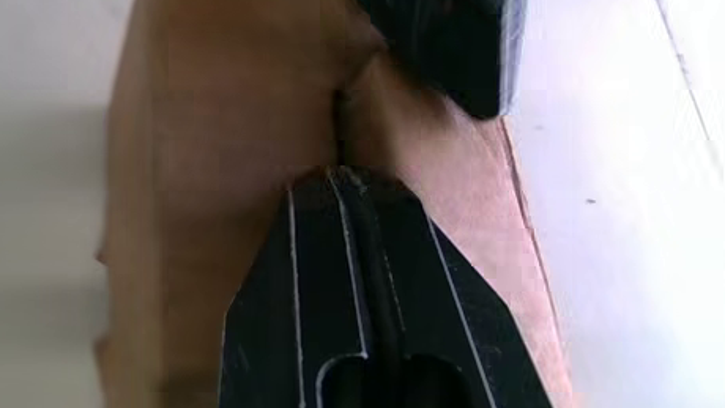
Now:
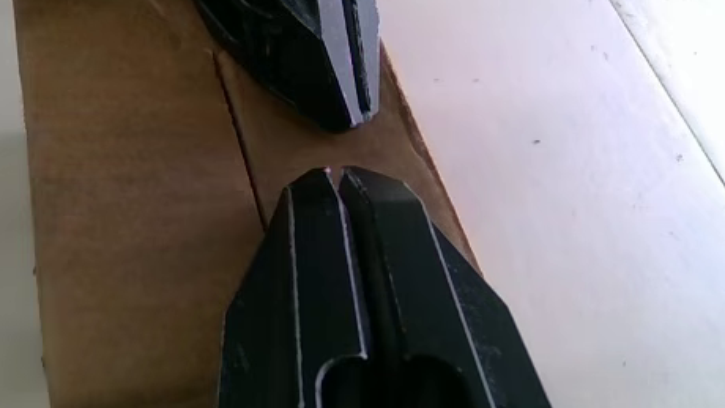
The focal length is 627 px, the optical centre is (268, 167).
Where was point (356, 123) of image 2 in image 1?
moved
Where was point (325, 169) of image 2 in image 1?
moved
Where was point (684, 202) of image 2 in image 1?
[716, 279]
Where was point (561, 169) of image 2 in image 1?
[610, 227]
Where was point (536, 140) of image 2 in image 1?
[591, 195]
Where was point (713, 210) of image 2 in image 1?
out of view
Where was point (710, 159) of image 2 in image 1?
out of view
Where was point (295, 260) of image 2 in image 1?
on the gripper
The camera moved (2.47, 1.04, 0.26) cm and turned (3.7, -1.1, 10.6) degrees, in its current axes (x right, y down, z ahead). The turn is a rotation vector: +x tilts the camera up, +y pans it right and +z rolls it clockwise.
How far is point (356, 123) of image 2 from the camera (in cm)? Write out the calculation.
Match in image 1: it moved, so can't triangulate
Depth ≈ 10.8 cm
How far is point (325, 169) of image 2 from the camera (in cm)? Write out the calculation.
Match in image 1: it moved, so can't triangulate
Depth ≈ 10.7 cm
